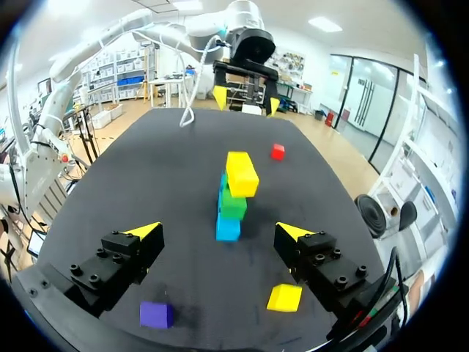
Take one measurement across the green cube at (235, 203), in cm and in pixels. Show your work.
Real span ≈ 3.1 cm
Edge pixels: (221, 202), (246, 205)
Span in the image = sqrt((246 - 221)^2 + (205 - 202)^2) = 25 px
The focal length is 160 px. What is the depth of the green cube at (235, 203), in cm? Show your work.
Distance from the camera = focal length * real span / span in the image = 160 * 3.1 / 25 = 19.8 cm
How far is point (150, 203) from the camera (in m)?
0.240
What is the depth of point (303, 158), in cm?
41.9
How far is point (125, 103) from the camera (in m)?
3.441
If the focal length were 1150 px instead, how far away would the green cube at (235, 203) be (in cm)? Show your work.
Distance from the camera = focal length * real span / span in the image = 1150 * 3.1 / 25 = 142.6 cm
